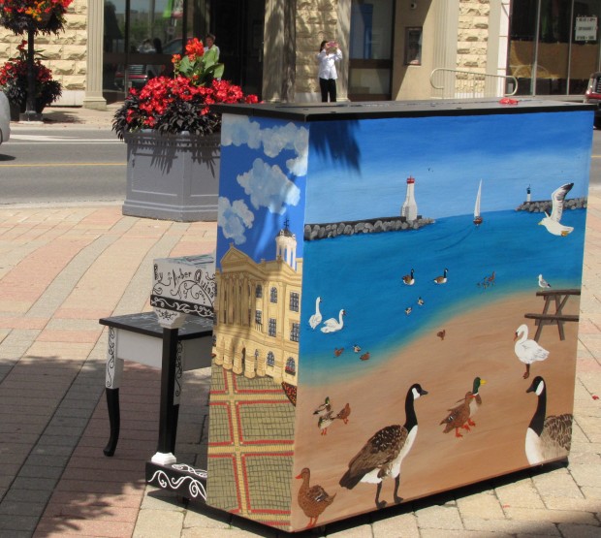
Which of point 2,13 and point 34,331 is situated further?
point 2,13

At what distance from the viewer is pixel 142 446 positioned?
586 cm

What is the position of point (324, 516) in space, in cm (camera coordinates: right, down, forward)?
(10, 103, 466)

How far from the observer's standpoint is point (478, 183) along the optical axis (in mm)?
5016

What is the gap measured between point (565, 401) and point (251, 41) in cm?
2874

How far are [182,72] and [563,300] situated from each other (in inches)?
309

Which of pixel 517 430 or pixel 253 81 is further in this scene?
pixel 253 81

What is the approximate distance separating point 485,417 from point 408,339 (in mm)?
692

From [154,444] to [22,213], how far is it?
303 inches

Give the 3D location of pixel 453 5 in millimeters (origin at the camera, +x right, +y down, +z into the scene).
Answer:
(4251, -7341, 31141)

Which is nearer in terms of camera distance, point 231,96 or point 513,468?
point 513,468

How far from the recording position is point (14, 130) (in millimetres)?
22984

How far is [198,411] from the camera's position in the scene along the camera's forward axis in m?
6.49

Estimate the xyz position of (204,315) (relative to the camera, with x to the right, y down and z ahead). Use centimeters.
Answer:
(-44, 21, 505)

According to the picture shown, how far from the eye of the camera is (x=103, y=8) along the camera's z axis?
27328 mm

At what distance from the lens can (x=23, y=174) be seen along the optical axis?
16.7 m

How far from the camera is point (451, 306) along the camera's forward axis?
16.4 feet

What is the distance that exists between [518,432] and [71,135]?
61.0 ft

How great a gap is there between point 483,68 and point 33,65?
13.9m

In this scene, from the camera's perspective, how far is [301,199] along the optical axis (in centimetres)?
434

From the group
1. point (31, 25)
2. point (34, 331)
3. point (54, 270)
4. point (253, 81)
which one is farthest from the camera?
point (253, 81)

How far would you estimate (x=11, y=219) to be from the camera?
12.5 metres

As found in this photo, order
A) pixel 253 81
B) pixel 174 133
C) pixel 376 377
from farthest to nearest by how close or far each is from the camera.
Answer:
1. pixel 253 81
2. pixel 174 133
3. pixel 376 377
